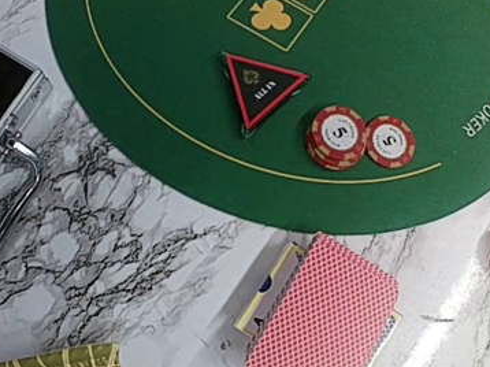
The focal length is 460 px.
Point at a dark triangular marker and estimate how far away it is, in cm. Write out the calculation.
Pixel: (263, 84)
Edges: (236, 94), (307, 74)
Size in the image = √((307 - 236)² + (94 - 74)²) = 74 px
Real size ≈ 5.4 cm
Depth = focal length × real size / size in the image = 460 × 5.4 / 74 = 33.6 cm
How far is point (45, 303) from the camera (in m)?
0.298
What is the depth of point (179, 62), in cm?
33.6
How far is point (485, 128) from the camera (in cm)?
33.0
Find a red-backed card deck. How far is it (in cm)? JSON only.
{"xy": [311, 351], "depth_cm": 25.9}
